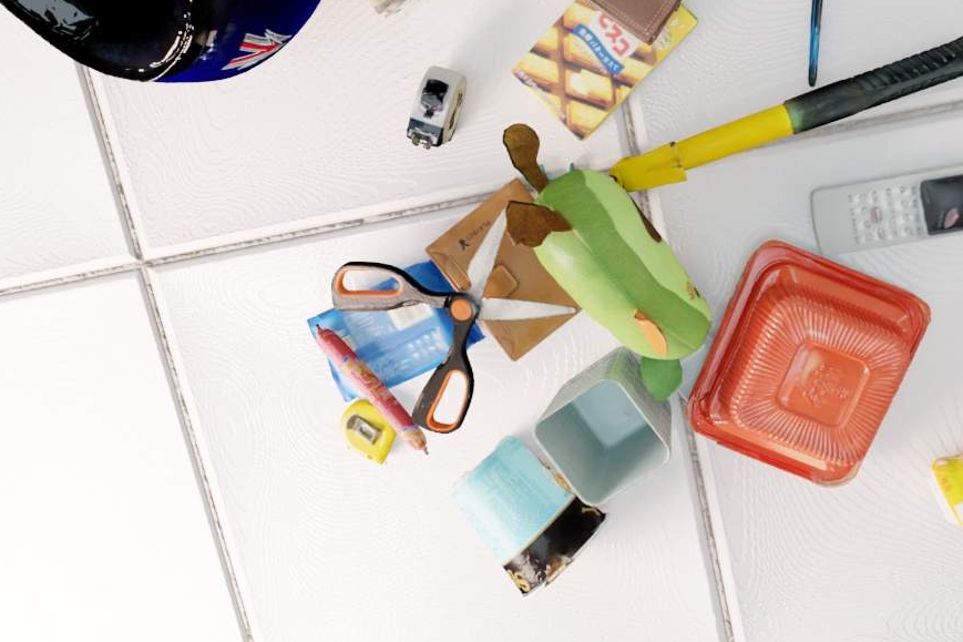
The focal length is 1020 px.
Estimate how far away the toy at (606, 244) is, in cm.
80.5
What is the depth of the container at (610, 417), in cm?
88.5
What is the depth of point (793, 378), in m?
0.810
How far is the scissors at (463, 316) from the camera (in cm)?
87.5
